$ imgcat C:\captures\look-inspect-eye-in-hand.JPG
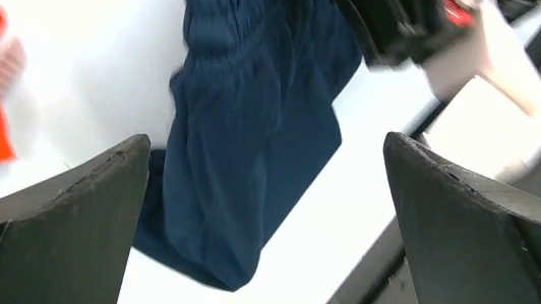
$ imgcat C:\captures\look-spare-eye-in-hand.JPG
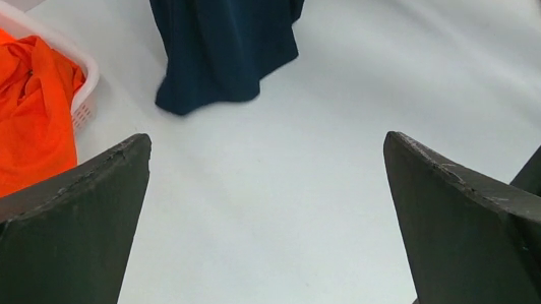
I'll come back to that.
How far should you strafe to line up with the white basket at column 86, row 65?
For the white basket at column 86, row 65: 8.8 inches left.
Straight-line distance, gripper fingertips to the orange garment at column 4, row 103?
Roughly 15.5 inches.
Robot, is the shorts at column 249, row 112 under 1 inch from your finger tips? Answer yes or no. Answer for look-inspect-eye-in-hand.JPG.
No.
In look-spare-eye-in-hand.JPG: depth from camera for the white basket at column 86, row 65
19.1 inches or so.
